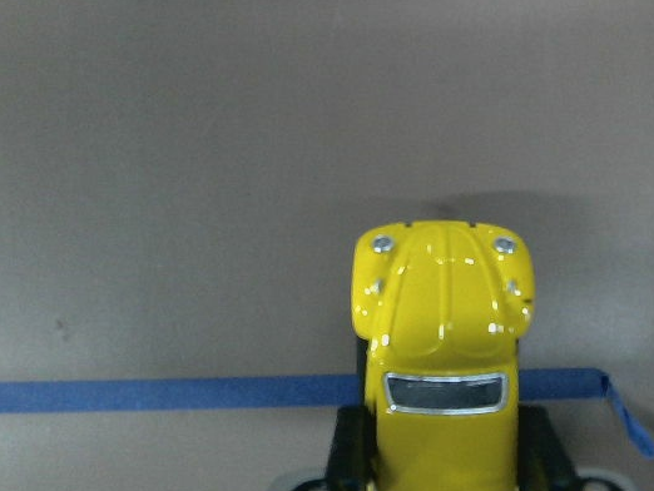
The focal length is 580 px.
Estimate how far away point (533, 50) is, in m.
0.19
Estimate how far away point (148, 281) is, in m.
0.19
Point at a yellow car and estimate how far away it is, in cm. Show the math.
Location: (441, 288)
Edge pixels: (365, 373), (516, 373)
Size in pixels = 516 − 365 = 151 px
Real size ≈ 3.8 cm
Depth = focal length × real size ÷ size in pixels = 580 × 3.8 ÷ 151 = 14.6 cm
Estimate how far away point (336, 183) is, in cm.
18.7
